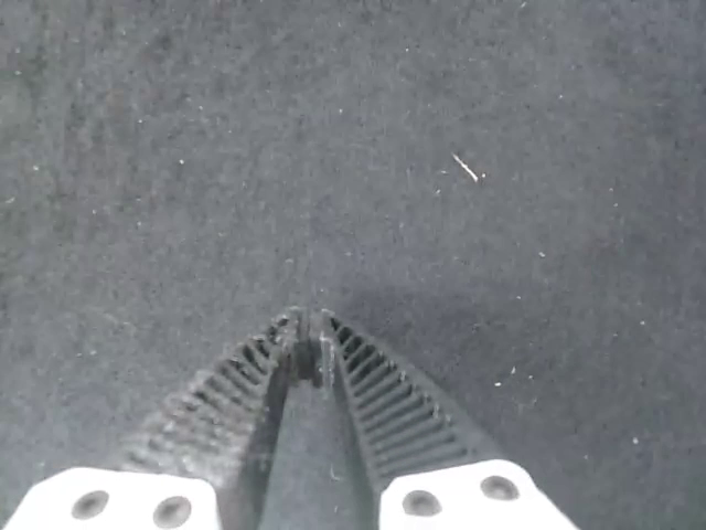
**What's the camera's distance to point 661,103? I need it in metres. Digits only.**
0.133

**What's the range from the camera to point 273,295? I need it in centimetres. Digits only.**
13.7

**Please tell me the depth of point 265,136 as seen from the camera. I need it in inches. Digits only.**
5.5

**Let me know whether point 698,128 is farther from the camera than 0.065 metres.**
yes

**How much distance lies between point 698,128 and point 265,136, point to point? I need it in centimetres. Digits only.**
11.6

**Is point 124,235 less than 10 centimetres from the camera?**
no

